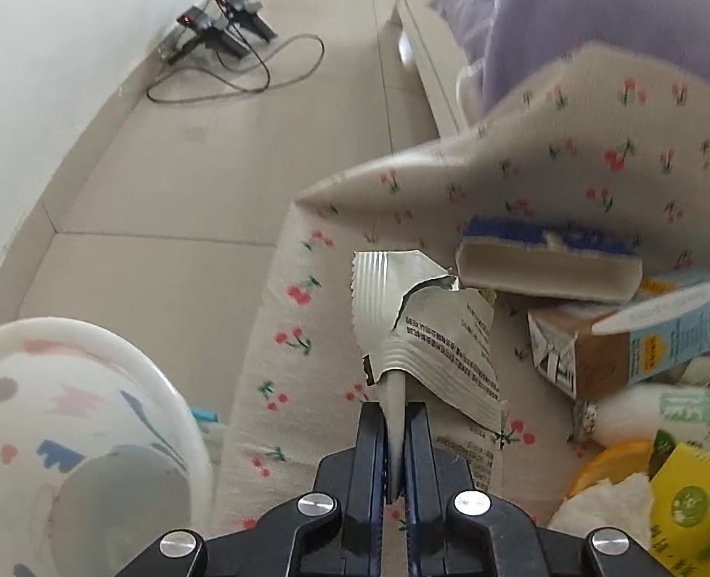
Check whether the camera can see a cherry-print cloth. Write 1 for yes and 0 for no.

1

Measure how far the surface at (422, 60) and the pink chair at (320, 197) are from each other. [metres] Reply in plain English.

I don't see a pink chair.

